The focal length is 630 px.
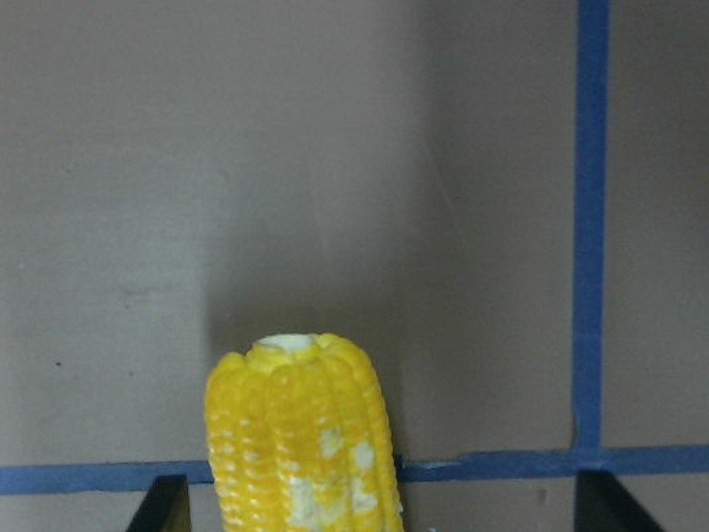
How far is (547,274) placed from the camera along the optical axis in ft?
0.624

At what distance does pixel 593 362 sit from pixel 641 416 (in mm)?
23

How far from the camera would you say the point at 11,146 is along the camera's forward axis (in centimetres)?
17.8

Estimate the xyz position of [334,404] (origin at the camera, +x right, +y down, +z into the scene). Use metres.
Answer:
(-0.005, 0.034, 0.156)

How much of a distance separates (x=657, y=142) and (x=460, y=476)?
11.6cm

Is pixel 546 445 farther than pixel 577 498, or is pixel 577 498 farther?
pixel 546 445

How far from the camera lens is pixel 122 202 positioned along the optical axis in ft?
0.595

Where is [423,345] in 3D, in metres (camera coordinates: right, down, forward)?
(0.021, 0.024, 0.191)

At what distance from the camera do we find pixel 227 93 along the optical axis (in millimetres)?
179

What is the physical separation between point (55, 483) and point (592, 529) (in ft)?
0.502

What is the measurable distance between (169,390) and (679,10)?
18.5 cm

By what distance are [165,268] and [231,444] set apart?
58 millimetres

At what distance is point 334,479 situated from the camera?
6.10 inches

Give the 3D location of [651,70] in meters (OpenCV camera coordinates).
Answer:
(0.085, -0.056, 0.183)

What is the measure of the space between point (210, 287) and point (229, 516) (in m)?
0.064

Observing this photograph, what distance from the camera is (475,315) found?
19.1 centimetres

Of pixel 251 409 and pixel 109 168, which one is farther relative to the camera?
pixel 109 168

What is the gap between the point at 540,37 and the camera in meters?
0.180

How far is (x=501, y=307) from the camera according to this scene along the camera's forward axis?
19.1 cm

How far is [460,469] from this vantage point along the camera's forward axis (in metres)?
0.197

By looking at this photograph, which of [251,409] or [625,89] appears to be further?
[625,89]
